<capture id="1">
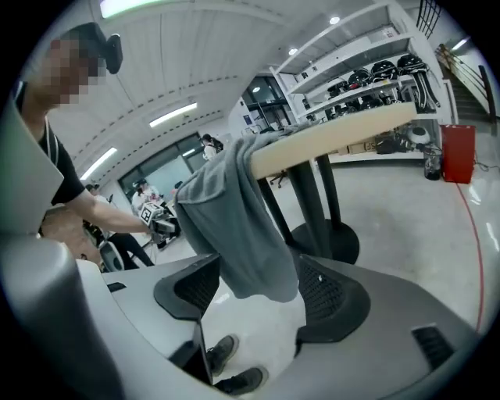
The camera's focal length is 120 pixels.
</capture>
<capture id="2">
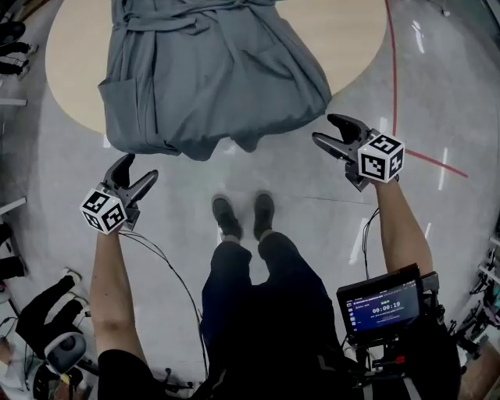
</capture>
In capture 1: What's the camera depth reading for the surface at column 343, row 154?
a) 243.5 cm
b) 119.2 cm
b
